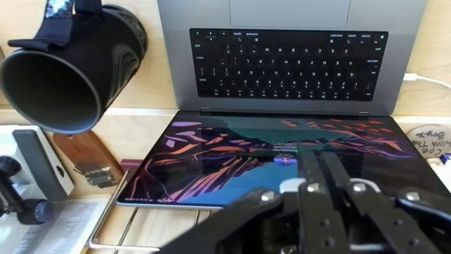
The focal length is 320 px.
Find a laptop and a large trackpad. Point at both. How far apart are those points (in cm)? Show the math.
Laptop: pixel (289, 48), depth ≈ 46.6 cm
Large trackpad: pixel (271, 3), depth ≈ 42.9 cm
Gap across the image ≈ 5.7 cm
Depth gap = 46.6 - 42.9 = 3.7 cm
Straight-line distance = √(gap across the image² + depth gap²) = √(5.7² + 3.7²) = 6.8 cm
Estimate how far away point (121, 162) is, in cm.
60.4
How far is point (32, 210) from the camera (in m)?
0.57
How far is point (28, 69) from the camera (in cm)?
36.3
